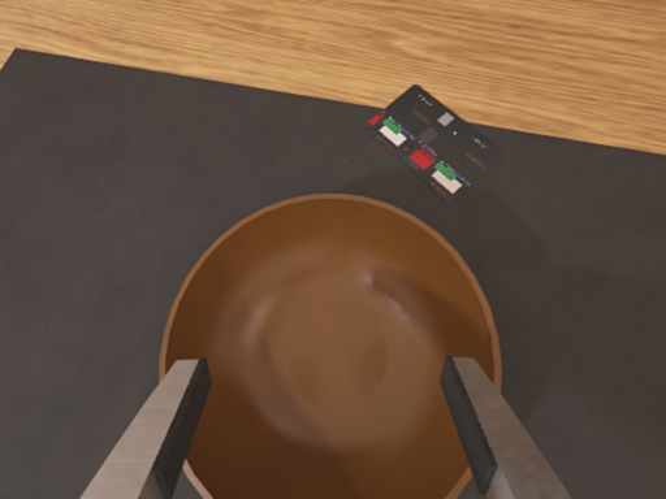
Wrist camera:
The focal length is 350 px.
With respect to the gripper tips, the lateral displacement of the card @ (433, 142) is 7.7 cm to the right.
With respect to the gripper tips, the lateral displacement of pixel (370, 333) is 2.6 cm to the right.
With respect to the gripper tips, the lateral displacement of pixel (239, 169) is 6.5 cm to the left.
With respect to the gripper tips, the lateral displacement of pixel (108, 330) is 14.9 cm to the left.
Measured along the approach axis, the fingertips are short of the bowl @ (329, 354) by 5.9 cm.
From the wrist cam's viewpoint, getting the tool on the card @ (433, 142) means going up.
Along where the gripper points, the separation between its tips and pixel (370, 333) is 6.5 cm.
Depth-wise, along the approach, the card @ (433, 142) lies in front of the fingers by 15.6 cm.
